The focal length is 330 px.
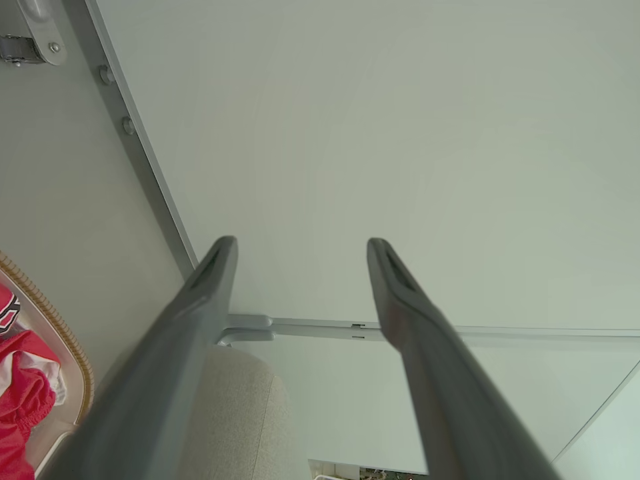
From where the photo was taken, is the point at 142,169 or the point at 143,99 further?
the point at 142,169

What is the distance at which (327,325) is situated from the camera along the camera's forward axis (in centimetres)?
92.8

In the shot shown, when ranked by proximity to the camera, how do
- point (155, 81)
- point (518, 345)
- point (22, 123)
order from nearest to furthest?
1. point (22, 123)
2. point (155, 81)
3. point (518, 345)

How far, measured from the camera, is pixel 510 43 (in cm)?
45.8

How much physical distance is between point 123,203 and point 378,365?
0.839m

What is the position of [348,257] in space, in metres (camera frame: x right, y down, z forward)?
(0.066, 0.039, 0.757)

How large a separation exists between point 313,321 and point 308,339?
0.274ft

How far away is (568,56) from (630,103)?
129mm

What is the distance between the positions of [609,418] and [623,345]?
1.136 ft

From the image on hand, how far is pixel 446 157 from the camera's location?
580mm

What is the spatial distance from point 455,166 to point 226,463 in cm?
62.0

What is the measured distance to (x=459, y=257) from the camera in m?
0.723

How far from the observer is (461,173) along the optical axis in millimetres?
596

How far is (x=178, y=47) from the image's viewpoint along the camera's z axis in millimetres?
494

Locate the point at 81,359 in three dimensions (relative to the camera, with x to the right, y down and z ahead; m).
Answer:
(-0.300, 0.152, 0.381)

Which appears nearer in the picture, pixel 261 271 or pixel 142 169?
pixel 142 169

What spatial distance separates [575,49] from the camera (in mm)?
452

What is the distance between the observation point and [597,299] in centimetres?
75.5

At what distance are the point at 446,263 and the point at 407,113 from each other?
0.356 metres

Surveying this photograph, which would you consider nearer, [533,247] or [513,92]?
[513,92]

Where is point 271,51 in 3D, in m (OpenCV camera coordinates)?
(-0.076, -0.300, 0.494)

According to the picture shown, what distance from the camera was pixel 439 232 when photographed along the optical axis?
68.7cm

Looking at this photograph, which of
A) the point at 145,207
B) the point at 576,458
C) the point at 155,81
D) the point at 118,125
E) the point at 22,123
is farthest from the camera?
the point at 576,458
